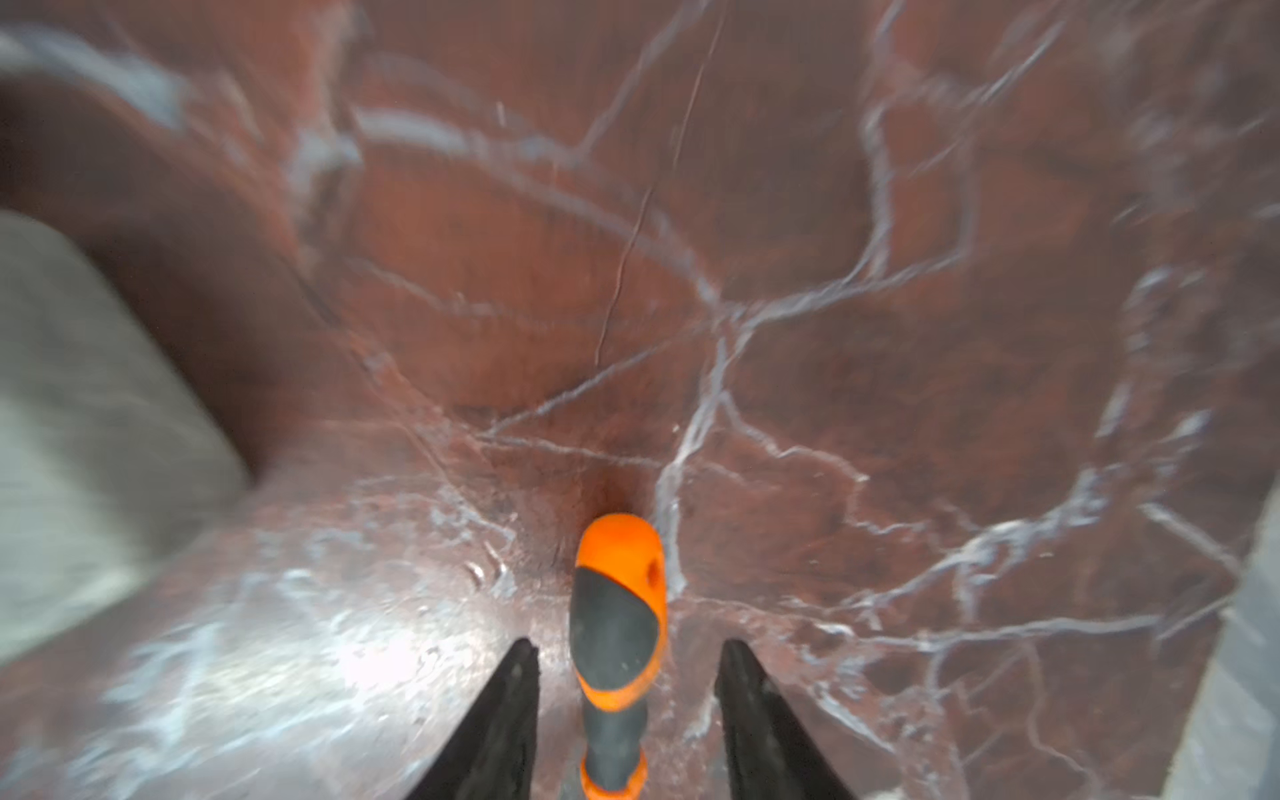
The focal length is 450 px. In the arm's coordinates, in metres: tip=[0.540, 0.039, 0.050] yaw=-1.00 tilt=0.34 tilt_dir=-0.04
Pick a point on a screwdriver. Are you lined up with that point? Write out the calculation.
Screwdriver: pixel (620, 571)
Spot straight below the gripper: (609, 627)
Error right in the picture ~ 0.004 m
Error up in the picture ~ 0.009 m
Picture right, in the arm's axes = (cos(yaw), sin(yaw)) = (cos(-1.00), sin(-1.00)) = (0.540, -0.841)
Picture up, in the arm's axes = (-sin(yaw), cos(yaw)) = (0.841, 0.540)
Move = error right * picture right + error up * picture up = 0.004 * (0.540, -0.841) + 0.009 * (0.841, 0.540) = (0.010, 0.001) m
New position = tip + move = (0.540, 0.039) + (0.010, 0.001) = (0.550, 0.040) m
Length of the move = sqrt(0.010**2 + 0.001**2) = 0.010 m
Lined up (within 0.02 m)? 0.010 < 0.02, so yes
